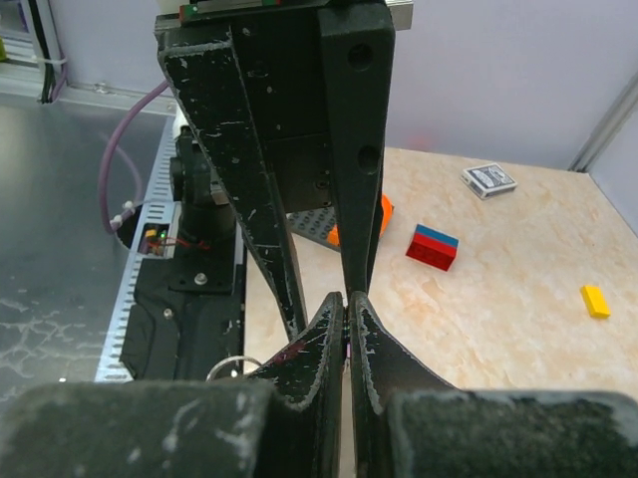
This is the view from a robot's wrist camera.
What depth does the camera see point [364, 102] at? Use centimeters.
about 13.1 centimeters
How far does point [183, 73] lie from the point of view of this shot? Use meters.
about 0.121 meters
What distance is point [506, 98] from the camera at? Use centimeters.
about 79.2 centimeters
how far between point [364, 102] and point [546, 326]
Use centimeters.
about 54.2 centimeters
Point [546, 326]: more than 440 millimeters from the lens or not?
yes
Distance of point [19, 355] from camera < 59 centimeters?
yes
